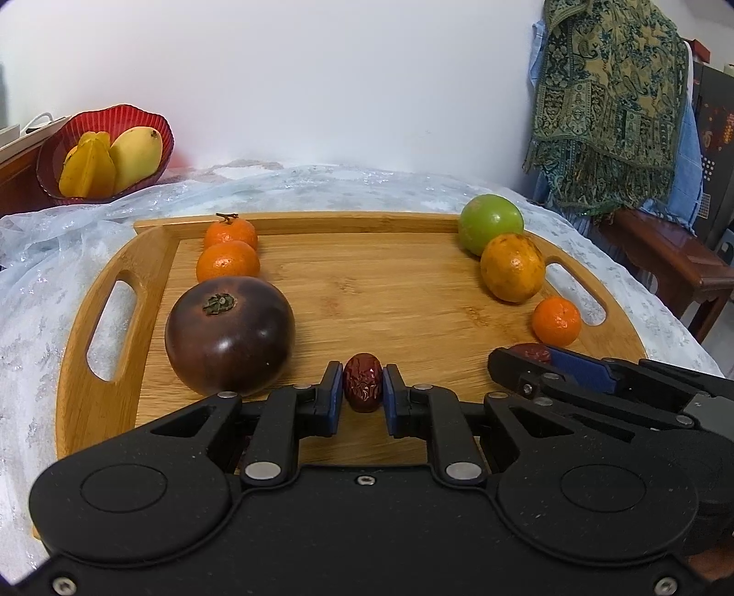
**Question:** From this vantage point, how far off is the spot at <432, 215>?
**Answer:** 31.8cm

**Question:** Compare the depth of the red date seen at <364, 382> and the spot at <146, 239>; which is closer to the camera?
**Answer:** The red date seen at <364, 382>

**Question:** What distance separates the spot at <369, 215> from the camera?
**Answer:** 30.0cm

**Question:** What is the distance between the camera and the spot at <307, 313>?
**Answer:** 21.1cm

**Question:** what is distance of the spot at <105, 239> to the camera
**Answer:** 25.3cm

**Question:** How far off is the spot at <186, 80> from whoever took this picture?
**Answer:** 43.4cm

